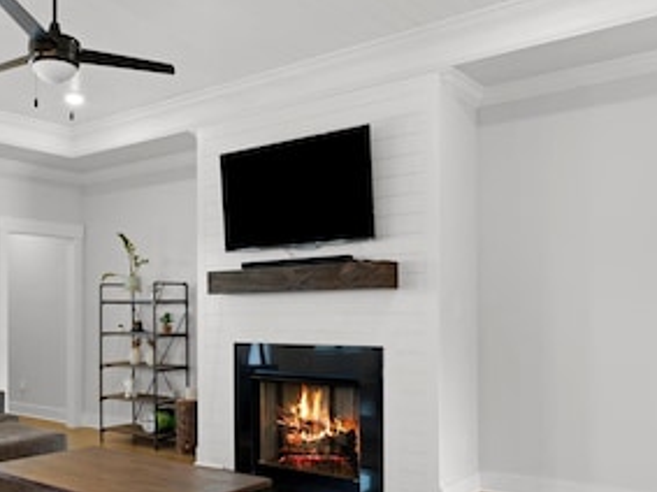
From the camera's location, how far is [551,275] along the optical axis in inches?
191

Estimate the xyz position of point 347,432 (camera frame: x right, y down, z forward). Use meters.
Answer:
(0.12, 1.29, 4.91)

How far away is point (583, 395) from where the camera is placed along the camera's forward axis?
4.67m

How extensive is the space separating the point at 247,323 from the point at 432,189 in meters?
1.68

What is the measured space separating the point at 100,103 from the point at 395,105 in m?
2.45

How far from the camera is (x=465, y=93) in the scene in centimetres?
497

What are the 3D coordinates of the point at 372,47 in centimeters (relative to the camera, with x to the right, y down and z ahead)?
(25, -123, 478)

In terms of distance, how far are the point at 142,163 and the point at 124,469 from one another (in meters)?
4.18

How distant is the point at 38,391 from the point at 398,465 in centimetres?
498

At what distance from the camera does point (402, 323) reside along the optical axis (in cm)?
468

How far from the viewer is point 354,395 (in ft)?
16.1

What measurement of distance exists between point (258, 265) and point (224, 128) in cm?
113

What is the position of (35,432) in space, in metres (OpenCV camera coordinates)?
(-1.88, 1.20, 4.37)

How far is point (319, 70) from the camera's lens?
198 inches

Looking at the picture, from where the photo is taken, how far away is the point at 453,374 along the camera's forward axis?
4.67 m

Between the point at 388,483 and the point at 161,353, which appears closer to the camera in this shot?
the point at 388,483

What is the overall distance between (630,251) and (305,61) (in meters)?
2.37

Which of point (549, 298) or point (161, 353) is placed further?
point (161, 353)

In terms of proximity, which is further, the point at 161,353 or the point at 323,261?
the point at 161,353

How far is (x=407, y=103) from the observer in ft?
15.6

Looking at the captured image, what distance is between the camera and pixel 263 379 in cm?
516
